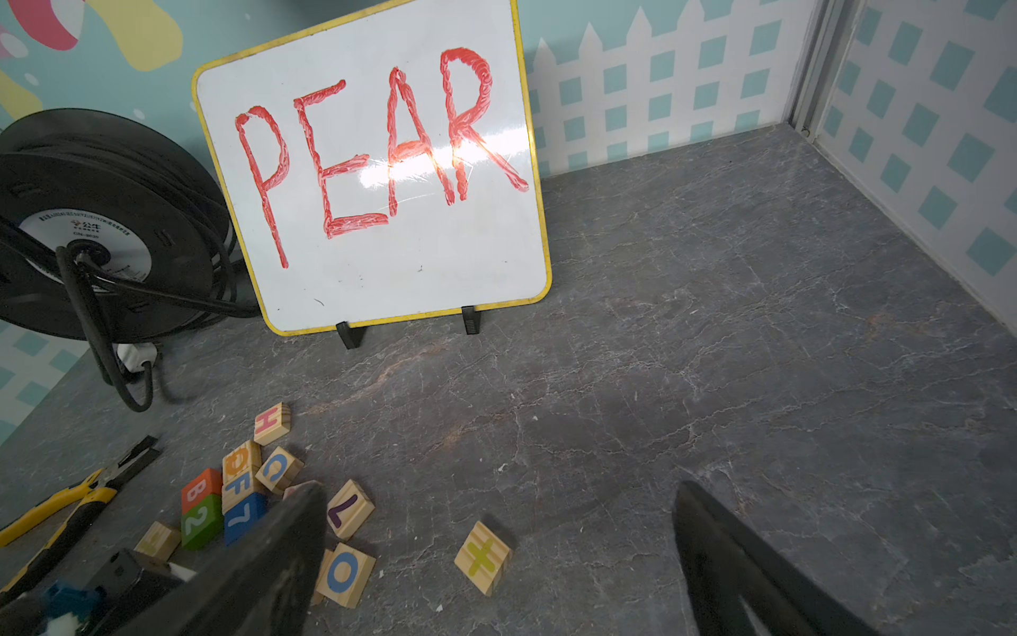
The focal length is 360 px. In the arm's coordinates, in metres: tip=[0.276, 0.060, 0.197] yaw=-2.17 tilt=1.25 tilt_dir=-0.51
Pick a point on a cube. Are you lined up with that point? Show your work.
Cube: at (203, 522)
Spot straight below the gripper: (580, 610)
Offset right in the picture ≈ -0.325 m
Offset up in the picture ≈ 0.063 m
Picture right, in the arm's axes = (cos(yaw), sin(yaw)) = (cos(-2.17), sin(-2.17)) = (-0.564, -0.826)
Picture up, in the arm's axes = (-sin(yaw), cos(yaw)) = (0.826, -0.564)
Move = offset right * picture right + offset up * picture up = -0.325 * (-0.564, -0.826) + 0.063 * (0.826, -0.564) = (0.235, 0.233) m
New position = tip + move = (0.276, 0.060) + (0.235, 0.233) = (0.511, 0.293) m
Length of the move = sqrt(0.235^2 + 0.233^2) = 0.331 m
Lined up (within 0.02 m)? 0.331 >= 0.02, so no
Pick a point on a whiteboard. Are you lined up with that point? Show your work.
Whiteboard: at (408, 257)
Spot straight below the gripper: (580, 610)
Offset right in the picture ≈ -0.136 m
Offset up in the picture ≈ 0.277 m
Picture right, in the arm's axes = (cos(yaw), sin(yaw)) = (cos(-2.17), sin(-2.17)) = (-0.564, -0.826)
Picture up, in the arm's axes = (-sin(yaw), cos(yaw)) = (0.826, -0.564)
Move = offset right * picture right + offset up * picture up = -0.136 * (-0.564, -0.826) + 0.277 * (0.826, -0.564) = (0.306, -0.044) m
New position = tip + move = (0.276, 0.060) + (0.306, -0.044) = (0.582, 0.016) m
Length of the move = sqrt(0.306^2 + (-0.044)^2) = 0.309 m
Lined up (within 0.02 m)? 0.309 >= 0.02, so no
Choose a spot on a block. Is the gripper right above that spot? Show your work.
Block: at (482, 557)
Spot straight below the gripper: (580, 610)
Offset right in the picture ≈ -0.061 m
Offset up in the picture ≈ 0.026 m
Picture right, in the arm's axes = (cos(yaw), sin(yaw)) = (cos(-2.17), sin(-2.17)) = (-0.564, -0.826)
Picture up, in the arm's axes = (-sin(yaw), cos(yaw)) = (0.826, -0.564)
Move = offset right * picture right + offset up * picture up = -0.061 * (-0.564, -0.826) + 0.026 * (0.826, -0.564) = (0.056, 0.036) m
New position = tip + move = (0.276, 0.060) + (0.056, 0.036) = (0.332, 0.096) m
Length of the move = sqrt(0.056^2 + 0.036^2) = 0.067 m
Lined up (within 0.02 m)? 0.067 >= 0.02, so no
